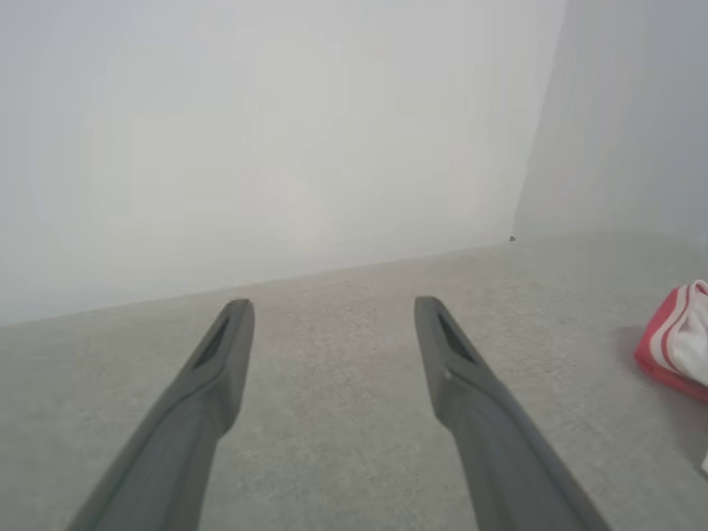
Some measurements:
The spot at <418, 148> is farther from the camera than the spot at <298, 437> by 14.8 inches.
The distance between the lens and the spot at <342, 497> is 7.0 inches.
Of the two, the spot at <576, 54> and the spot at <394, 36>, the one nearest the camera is the spot at <394, 36>.
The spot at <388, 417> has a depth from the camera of 8.6 inches.
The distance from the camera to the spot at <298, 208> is 20.7 inches.
